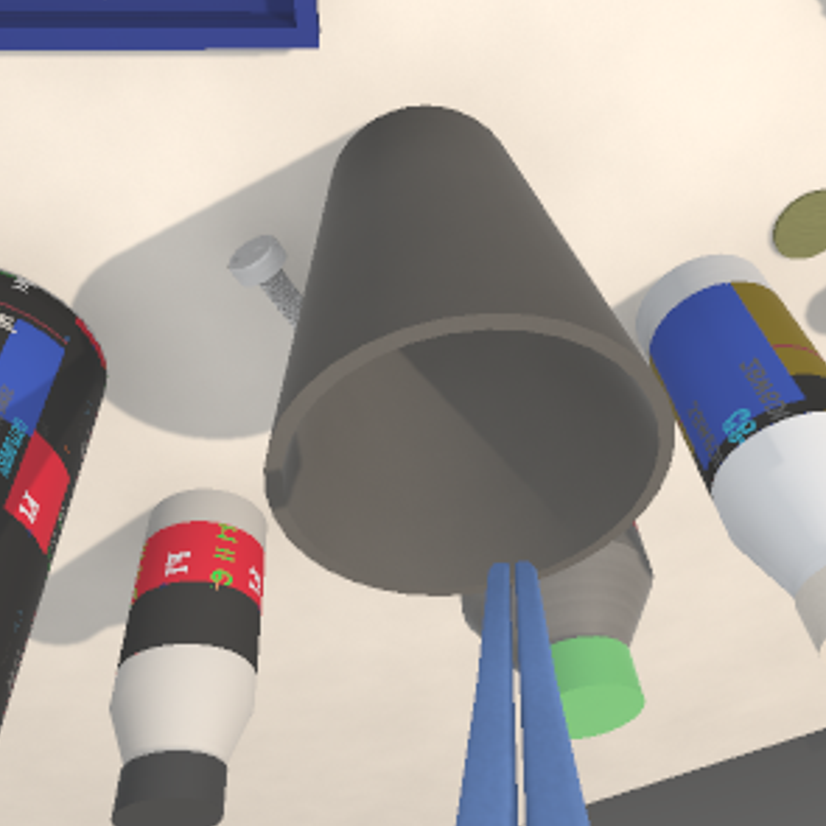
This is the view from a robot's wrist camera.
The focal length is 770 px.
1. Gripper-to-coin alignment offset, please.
Right by 9.4 cm / up by 0.5 cm.
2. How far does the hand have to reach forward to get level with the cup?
9.4 cm.
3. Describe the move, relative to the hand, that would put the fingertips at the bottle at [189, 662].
Left by 9.3 cm / down by 10.9 cm / forward by 9.0 cm.
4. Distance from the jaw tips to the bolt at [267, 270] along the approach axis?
12.1 cm.
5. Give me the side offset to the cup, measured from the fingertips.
Left by 1.2 cm.
